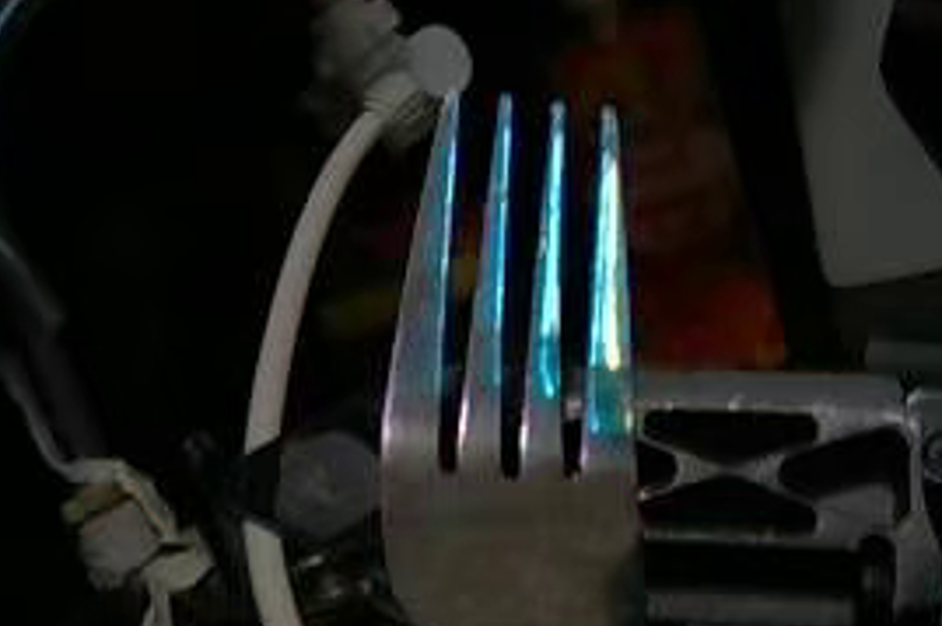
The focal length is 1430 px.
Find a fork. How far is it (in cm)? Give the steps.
Location: (509, 536)
Edges: (382, 507), (634, 499)
Size in pixels = √((634 - 382)² + (507 - 499)²) = 252 px
True size ≈ 2.2 cm
Distance = focal length · true size / size in pixels = 1430 · 2.2 / 252 = 12.5 cm
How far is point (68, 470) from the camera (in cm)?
53.0
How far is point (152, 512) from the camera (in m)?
0.535
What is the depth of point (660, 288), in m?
0.731
